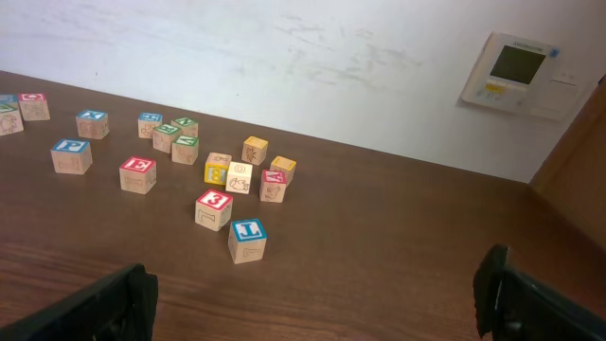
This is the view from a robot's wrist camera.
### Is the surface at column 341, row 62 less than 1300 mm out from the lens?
yes

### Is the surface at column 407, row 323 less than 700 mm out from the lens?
yes

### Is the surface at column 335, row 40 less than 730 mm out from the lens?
yes

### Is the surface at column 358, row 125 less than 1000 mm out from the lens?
yes

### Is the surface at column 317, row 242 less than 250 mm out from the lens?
no

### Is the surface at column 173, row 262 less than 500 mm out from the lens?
yes

